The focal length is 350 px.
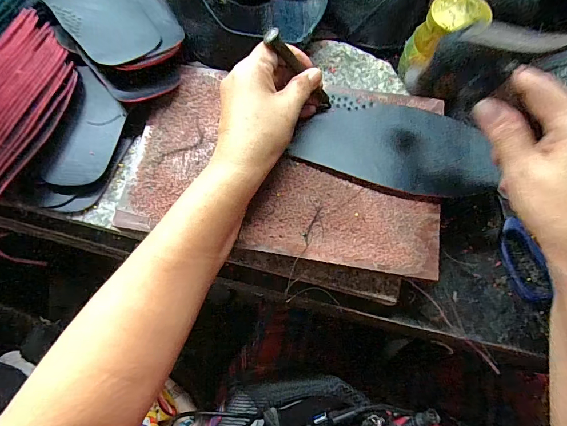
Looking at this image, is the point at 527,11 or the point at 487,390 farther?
the point at 487,390

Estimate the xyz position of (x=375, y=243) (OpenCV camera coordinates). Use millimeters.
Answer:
(78, 25, 299)

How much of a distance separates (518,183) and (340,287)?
0.506ft

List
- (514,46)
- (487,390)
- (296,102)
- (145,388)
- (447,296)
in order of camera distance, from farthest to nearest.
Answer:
(487,390) > (447,296) > (296,102) > (145,388) > (514,46)

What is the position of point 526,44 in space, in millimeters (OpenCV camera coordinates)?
(139, -96, 203)

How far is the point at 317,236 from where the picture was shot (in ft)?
0.990

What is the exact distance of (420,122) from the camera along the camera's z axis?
1.110ft

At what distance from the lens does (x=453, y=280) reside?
1.068 ft

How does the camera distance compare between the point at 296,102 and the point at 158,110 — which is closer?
the point at 296,102

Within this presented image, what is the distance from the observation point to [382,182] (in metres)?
0.314

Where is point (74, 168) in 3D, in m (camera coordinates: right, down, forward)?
(-0.196, -0.042, 0.332)

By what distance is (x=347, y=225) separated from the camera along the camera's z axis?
0.305 m

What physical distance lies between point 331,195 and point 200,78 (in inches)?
7.16

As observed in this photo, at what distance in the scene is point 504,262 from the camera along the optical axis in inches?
12.79

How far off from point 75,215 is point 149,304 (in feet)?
0.498

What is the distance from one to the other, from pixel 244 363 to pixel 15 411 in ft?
1.145

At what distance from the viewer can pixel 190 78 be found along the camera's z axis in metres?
0.360

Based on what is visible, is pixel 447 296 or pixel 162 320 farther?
pixel 447 296

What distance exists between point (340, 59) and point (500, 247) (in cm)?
25.5

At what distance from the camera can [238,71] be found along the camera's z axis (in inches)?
10.81

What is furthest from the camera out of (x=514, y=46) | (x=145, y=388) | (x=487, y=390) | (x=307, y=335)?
(x=307, y=335)

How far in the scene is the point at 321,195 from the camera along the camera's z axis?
31.4cm

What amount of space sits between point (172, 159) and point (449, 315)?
28.7 cm
